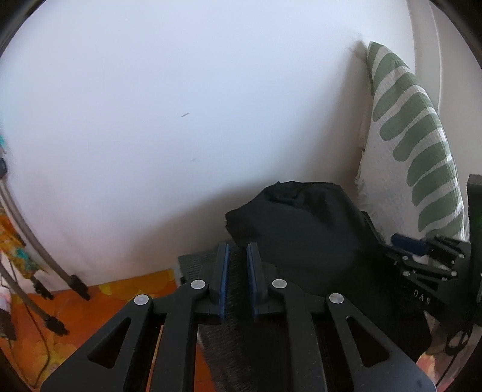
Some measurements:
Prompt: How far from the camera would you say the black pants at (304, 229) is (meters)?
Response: About 0.162 m from the camera.

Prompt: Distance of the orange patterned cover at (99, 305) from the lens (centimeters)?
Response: About 19.3 cm from the camera.

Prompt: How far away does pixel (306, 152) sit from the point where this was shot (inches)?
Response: I'd say 11.4 in.

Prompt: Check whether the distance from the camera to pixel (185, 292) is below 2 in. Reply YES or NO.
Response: NO

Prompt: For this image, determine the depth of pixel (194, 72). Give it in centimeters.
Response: The camera is 16.2 cm from pixel (194, 72).

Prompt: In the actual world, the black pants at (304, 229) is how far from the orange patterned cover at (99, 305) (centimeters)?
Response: 31.0 cm or so.

